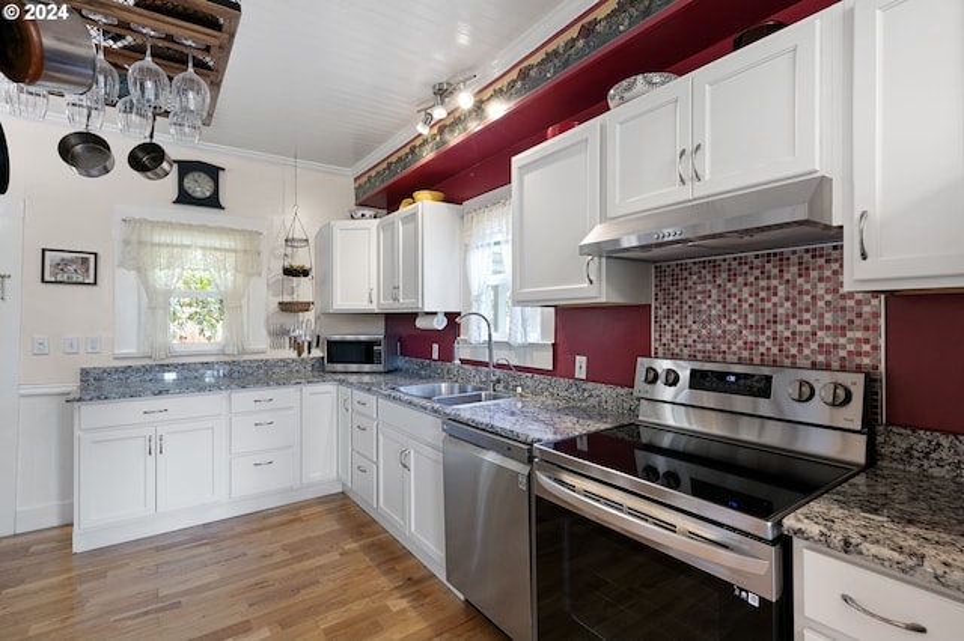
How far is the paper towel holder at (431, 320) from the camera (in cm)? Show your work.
Edge pixels: (415, 321), (448, 321)
Real size ~ 23.1 cm
Apparent size = 448 - 415 = 33 px
Focal length ~ 470 px
Depth = focal length * real size / apparent size = 470 * 23.1 / 33 = 329.0 cm
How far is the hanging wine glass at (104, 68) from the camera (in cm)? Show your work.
Edge pixels: (101, 30), (105, 104)
Real size ~ 24.7 cm
Apparent size = sqrt((105 - 101)**2 + (104 - 30)**2) = 74 px
Depth = focal length * real size / apparent size = 470 * 24.7 / 74 = 156.9 cm
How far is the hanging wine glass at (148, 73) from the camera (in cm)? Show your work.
Edge pixels: (148, 42), (160, 111)
Real size ~ 24.1 cm
Apparent size = sqrt((160 - 148)**2 + (111 - 42)**2) = 70 px
Depth = focal length * real size / apparent size = 470 * 24.1 / 70 = 161.8 cm
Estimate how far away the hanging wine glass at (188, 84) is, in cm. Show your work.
Edge pixels: (190, 55), (190, 114)
Real size ~ 21.4 cm
Apparent size = 114 - 55 = 59 px
Depth = focal length * real size / apparent size = 470 * 21.4 / 59 = 170.5 cm
